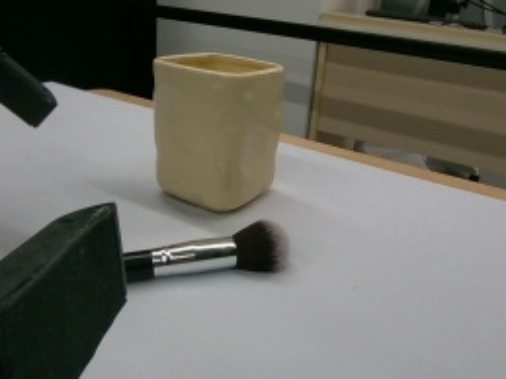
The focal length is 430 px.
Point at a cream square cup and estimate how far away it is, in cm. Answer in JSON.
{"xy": [217, 94], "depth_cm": 29.3}
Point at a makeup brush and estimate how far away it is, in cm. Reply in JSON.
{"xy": [253, 251], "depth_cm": 27.0}
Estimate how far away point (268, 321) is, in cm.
23.5
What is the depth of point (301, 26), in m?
1.214
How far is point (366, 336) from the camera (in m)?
0.232
